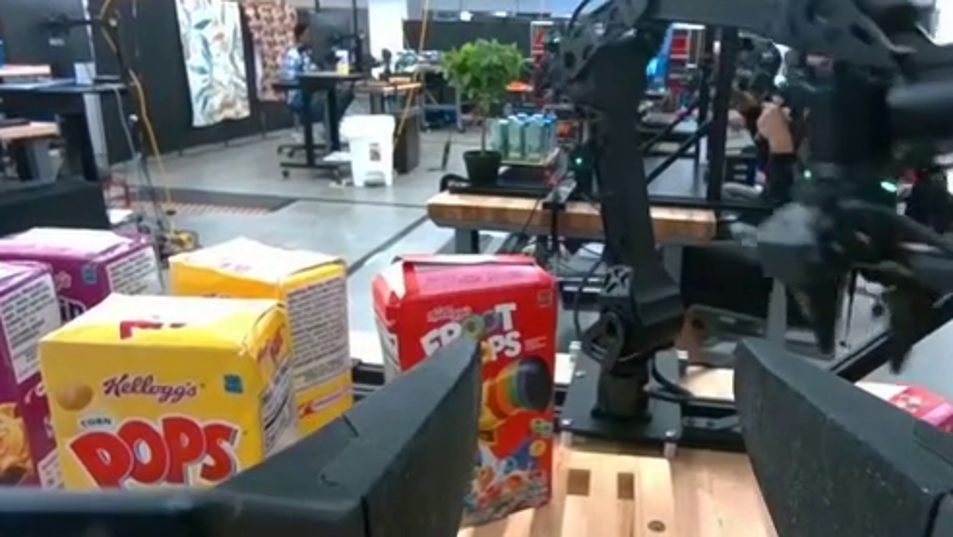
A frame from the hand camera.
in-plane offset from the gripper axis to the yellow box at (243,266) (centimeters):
15 left and 4 down
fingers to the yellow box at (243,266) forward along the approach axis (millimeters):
167
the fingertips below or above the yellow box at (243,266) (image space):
below
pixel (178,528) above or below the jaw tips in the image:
below
